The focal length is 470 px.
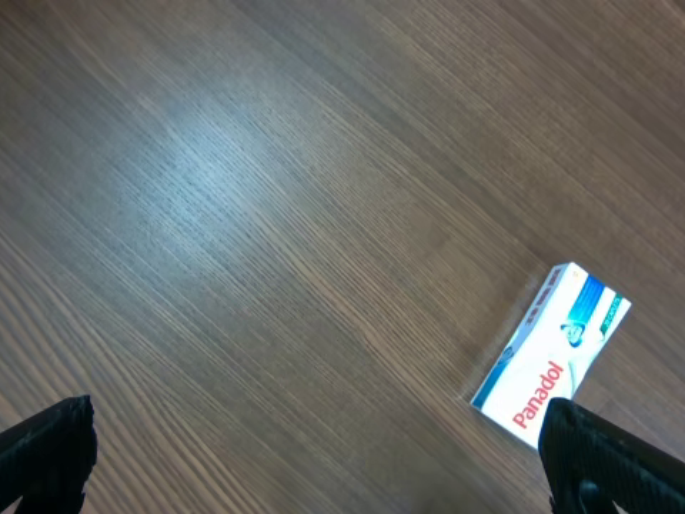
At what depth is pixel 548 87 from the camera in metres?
0.373

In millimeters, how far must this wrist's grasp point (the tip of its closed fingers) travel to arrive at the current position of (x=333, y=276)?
234

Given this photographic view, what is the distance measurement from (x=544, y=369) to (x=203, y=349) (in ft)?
0.743

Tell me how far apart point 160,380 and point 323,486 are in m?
0.129

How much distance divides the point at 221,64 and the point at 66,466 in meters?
0.318

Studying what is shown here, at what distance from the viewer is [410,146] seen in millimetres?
350

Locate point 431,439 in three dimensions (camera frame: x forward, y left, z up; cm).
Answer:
(32.0, -6.1, -12.5)

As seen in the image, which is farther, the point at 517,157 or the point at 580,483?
the point at 517,157

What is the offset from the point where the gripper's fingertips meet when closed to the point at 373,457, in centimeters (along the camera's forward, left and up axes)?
(21.8, -2.6, -10.2)

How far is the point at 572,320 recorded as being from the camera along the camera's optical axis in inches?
12.43

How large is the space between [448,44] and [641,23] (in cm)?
16.8

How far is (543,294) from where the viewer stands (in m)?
0.334

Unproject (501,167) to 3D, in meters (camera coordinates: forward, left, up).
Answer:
(0.357, -0.120, 0.068)

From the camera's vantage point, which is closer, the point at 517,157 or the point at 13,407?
the point at 13,407

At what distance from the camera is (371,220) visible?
1.107ft

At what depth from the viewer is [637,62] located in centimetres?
38.6

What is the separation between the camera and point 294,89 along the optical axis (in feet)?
1.131

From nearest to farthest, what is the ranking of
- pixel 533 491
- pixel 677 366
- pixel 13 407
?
1. pixel 13 407
2. pixel 533 491
3. pixel 677 366

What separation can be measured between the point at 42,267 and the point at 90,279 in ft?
0.111

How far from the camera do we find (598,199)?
36.3 cm

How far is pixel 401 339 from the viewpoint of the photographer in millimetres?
328

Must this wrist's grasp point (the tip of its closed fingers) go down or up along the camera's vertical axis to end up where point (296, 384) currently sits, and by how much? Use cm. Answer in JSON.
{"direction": "down", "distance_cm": 5.3}

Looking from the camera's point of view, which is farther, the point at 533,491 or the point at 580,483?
the point at 533,491

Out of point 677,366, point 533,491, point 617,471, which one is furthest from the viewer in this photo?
point 677,366

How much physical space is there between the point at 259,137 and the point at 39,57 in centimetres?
17.0

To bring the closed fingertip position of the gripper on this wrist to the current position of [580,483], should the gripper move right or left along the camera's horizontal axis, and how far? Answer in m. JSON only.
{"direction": "right", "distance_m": 0.048}

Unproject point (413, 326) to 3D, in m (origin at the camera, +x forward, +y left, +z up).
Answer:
(0.330, -0.049, -0.049)
